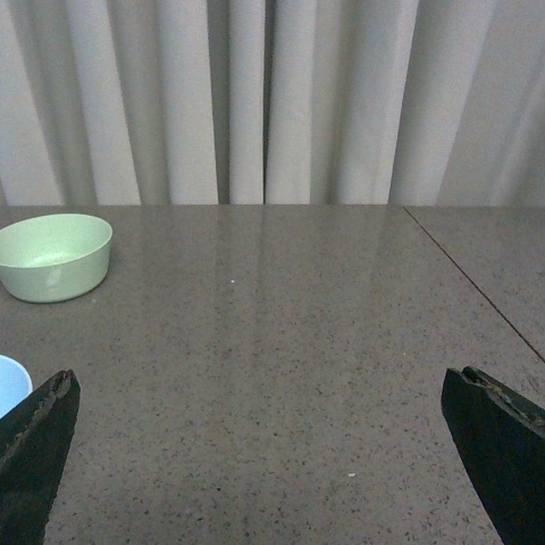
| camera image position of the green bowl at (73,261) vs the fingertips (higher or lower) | higher |
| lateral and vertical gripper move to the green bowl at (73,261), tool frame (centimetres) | left: 12.9, down: 11.4 |
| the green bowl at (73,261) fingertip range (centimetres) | 31.9 |
